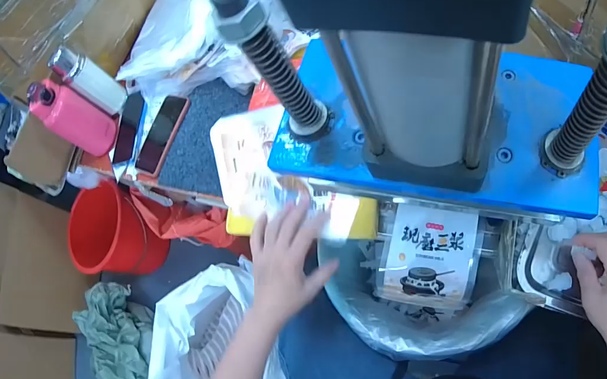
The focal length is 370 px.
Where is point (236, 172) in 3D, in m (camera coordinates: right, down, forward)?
(-0.092, -0.022, 0.491)

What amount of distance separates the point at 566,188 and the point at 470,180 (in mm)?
69

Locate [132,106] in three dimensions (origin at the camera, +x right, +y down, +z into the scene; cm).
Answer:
(-38.1, -17.3, 72.0)

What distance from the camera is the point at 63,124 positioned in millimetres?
612

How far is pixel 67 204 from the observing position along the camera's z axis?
4.344ft

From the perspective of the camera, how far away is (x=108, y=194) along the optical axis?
115.0cm

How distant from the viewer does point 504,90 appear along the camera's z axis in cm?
22.2

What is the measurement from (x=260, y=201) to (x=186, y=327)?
526 millimetres

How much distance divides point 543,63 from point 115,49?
85.6cm

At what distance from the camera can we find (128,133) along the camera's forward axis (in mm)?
718

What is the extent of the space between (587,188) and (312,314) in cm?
45.0

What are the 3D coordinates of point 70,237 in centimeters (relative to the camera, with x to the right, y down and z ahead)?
(-95.3, 19.2, 124.4)

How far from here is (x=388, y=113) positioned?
0.166m

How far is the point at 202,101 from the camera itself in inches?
25.58

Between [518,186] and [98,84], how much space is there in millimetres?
769

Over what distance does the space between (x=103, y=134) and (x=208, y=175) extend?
319 mm

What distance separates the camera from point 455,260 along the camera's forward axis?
0.368 m

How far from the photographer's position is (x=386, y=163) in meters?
0.215
